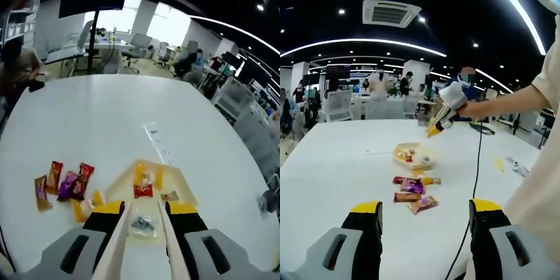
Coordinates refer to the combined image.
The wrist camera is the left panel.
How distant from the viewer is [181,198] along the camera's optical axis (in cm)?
28.0

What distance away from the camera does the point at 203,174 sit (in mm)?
356

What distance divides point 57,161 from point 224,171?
56.1 centimetres

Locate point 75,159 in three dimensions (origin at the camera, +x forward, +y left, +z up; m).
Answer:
(0.290, 0.171, -0.050)

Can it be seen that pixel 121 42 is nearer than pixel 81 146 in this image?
No

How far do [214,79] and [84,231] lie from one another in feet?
13.91

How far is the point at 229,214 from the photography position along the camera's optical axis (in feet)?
0.90

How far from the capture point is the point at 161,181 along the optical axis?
29.2cm

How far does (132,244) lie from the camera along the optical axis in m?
0.19

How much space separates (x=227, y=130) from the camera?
1.947 ft

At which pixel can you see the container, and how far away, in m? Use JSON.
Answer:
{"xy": [151, 195], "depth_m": 0.267}

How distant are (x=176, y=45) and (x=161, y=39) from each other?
2.115ft

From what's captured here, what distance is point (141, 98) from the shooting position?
544mm

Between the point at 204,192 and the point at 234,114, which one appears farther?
the point at 234,114

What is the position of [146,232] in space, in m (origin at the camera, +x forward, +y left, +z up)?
(0.209, -0.011, -0.198)

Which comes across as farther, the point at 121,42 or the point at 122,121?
the point at 121,42

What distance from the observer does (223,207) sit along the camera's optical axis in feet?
0.94

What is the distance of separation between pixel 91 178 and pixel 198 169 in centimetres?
32.0
